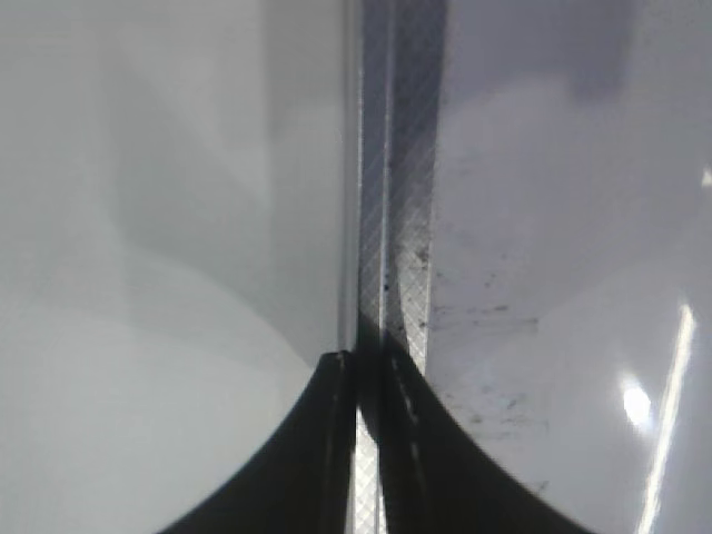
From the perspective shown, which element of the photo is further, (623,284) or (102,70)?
(623,284)

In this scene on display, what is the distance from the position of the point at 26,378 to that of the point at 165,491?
3.9cm

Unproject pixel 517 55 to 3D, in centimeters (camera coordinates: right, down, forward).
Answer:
(3.0, -3.5, 10.1)

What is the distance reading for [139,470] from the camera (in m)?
0.12

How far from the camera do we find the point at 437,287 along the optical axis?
0.11 meters

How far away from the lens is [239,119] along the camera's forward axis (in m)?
0.10

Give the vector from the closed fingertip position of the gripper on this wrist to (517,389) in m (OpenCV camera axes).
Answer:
(0.034, -0.003, 0.005)

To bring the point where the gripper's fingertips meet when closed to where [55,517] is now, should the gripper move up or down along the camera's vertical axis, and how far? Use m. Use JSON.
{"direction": "down", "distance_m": 0.025}

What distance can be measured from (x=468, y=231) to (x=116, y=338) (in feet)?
0.24

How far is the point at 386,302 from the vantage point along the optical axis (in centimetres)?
11.2

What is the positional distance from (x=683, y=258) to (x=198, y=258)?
10.3 centimetres

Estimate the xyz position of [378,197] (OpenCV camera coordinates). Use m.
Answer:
(0.004, -0.010, 0.106)

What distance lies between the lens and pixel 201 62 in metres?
0.10

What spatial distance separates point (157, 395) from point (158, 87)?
6.3cm

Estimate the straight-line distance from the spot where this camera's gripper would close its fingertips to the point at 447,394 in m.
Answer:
0.02

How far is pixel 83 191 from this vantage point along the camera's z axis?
3.99 inches

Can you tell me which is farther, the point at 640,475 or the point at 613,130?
the point at 640,475

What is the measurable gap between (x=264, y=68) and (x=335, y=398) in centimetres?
6.0

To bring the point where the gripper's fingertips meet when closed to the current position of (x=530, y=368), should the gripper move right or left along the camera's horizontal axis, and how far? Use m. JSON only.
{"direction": "right", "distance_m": 0.037}

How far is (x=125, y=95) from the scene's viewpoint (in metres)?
0.10

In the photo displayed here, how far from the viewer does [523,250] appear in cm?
11.5

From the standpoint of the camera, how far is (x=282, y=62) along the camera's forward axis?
0.10 m

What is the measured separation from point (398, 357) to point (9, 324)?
0.08 m

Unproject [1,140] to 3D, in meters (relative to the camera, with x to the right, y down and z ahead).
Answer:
(-0.062, -0.019, 0.097)

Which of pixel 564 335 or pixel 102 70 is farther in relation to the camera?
pixel 564 335
